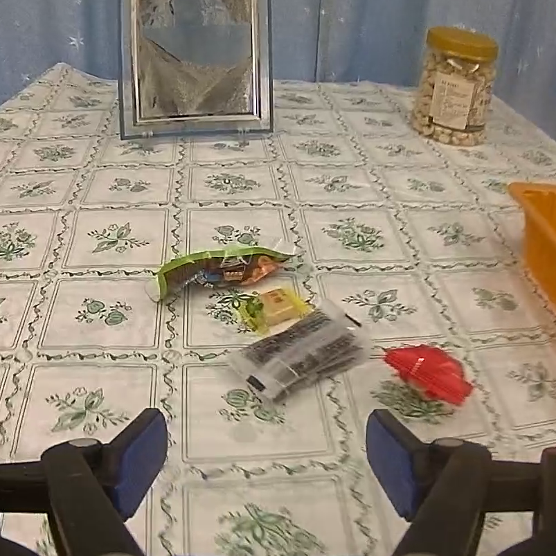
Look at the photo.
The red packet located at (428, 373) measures 27mm across.
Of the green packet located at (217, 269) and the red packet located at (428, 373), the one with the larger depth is the green packet.
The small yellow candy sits 356mm from the camera.
